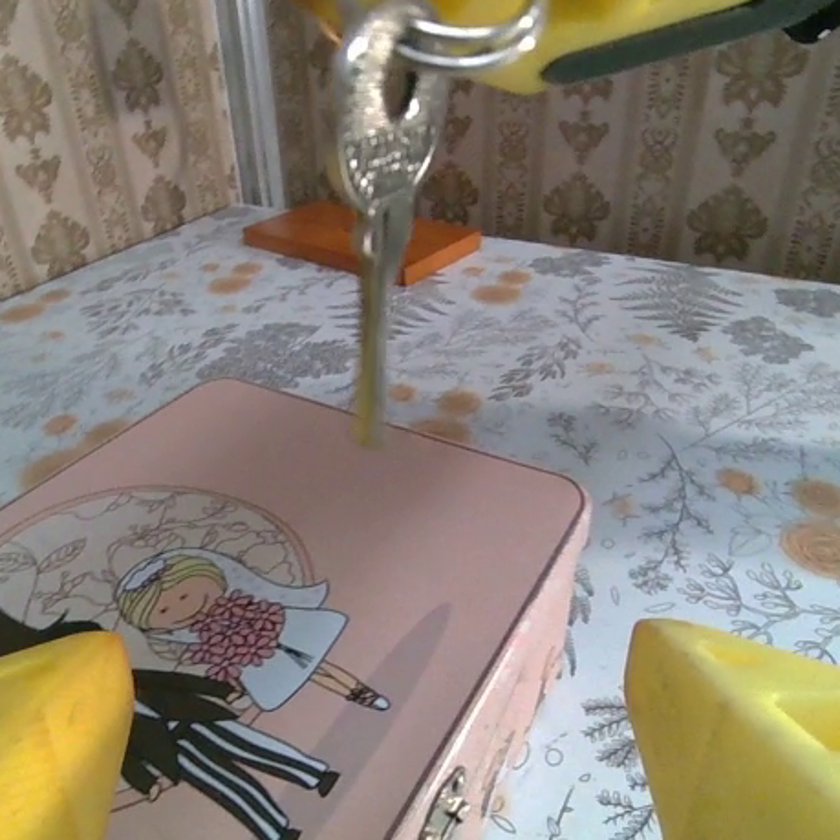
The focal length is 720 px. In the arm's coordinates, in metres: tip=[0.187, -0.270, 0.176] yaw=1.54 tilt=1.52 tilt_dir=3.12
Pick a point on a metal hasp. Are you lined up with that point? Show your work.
Metal hasp: pixel (449, 811)
Where the gripper would land, going straight down: below the picture
Gap right in the picture ≈ 0.011 m
Gap up in the picture ≈ 0.033 m
Picture right, in the arm's axes = (cos(yaw), sin(yaw)) = (cos(1.54), sin(1.54)) = (0.031, 1.000)
Picture up, in the arm's axes = (-sin(yaw), cos(yaw)) = (-1.000, 0.031)
Move = gap right × picture right + gap up × picture up = 0.011 × (0.031, 1.000) + 0.033 × (-1.000, 0.031) = (-0.033, 0.012) m
Goal = tip + move = (0.187, -0.270) + (-0.033, 0.012) = (0.154, -0.258) m
Distance to move = √((-0.033)² + 0.012²) = 0.035 m
Lined up (within 0.02 m)? 0.035 ≥ 0.02, so no
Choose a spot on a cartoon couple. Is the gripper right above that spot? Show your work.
Cartoon couple: pixel (260, 637)
Where the gripper would land, going straight down: below the picture
Gap right in the picture ≈ -0.036 m
Gap up in the picture ≈ 0.074 m
Picture right, in the arm's axes = (cos(yaw), sin(yaw)) = (cos(1.54), sin(1.54)) = (0.031, 1.000)
Picture up, in the arm's axes = (-sin(yaw), cos(yaw)) = (-1.000, 0.031)
Move = gap right × picture right + gap up × picture up = -0.036 × (0.031, 1.000) + 0.074 × (-1.000, 0.031) = (-0.075, -0.034) m
Goal = tip + move = (0.187, -0.270) + (-0.075, -0.034) = (0.112, -0.304) m
Distance to move = √((-0.075)² + (-0.034)²) = 0.082 m
Lined up (within 0.02 m)? 0.082 ≥ 0.02, so no
